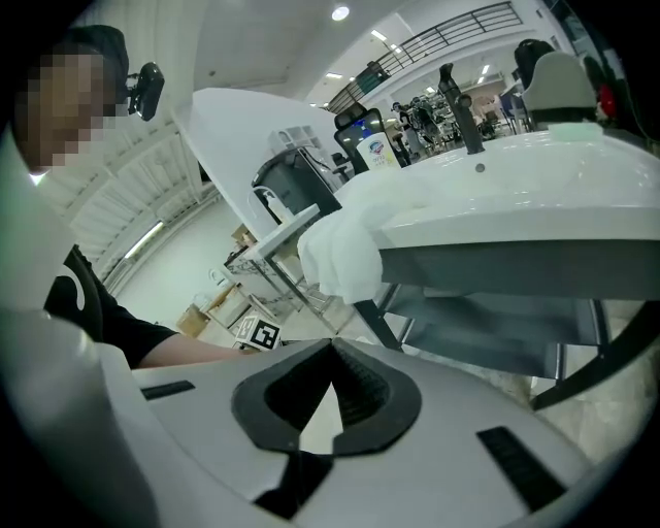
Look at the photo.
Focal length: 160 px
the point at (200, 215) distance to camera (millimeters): 3538
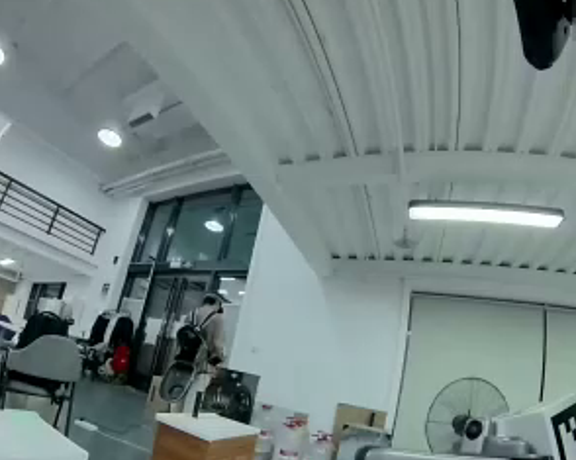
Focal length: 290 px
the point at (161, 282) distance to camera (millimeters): 5760
